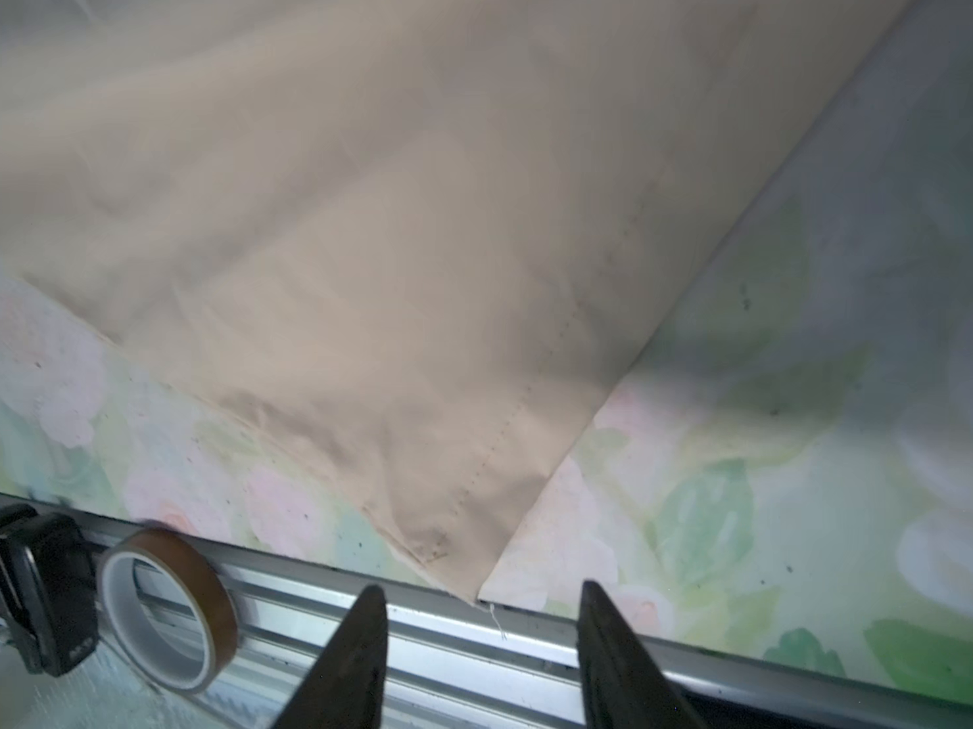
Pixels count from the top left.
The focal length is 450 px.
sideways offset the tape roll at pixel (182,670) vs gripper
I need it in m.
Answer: That's 0.18 m to the left.
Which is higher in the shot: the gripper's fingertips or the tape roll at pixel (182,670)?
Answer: In the shot, the gripper's fingertips appear higher than the tape roll at pixel (182,670).
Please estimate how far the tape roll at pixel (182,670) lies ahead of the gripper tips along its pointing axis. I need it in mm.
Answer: The tape roll at pixel (182,670): 99 mm.
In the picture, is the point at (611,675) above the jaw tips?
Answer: No.
